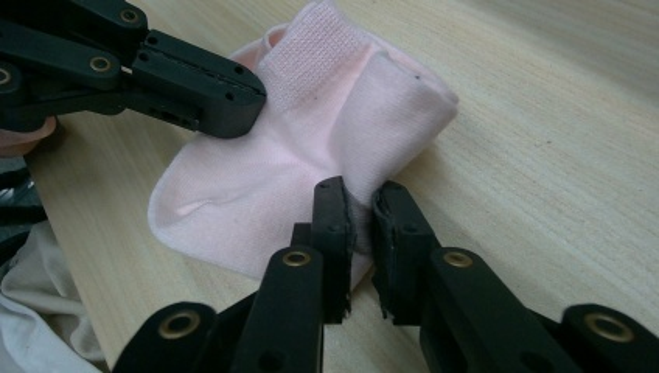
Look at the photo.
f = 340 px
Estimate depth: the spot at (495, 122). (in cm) It's roughly 11.6 cm from the lens.
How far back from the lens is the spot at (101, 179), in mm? The depth is 158 mm.
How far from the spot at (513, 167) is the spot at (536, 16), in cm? Somewhere around 6.3 cm.
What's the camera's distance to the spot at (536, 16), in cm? The depth is 12.6 cm.
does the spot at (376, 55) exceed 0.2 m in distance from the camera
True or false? false
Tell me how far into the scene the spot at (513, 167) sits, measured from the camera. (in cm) Looks like 10.9 cm.
